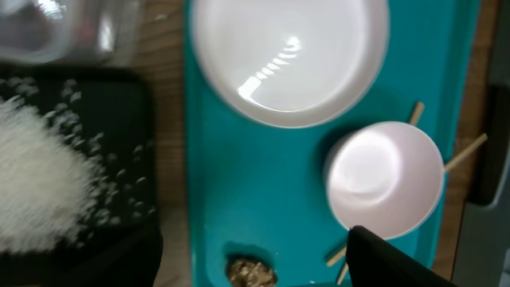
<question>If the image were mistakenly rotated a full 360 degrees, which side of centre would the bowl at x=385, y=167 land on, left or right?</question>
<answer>Right.</answer>
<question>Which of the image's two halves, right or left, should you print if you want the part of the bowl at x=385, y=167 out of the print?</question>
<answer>Left.</answer>
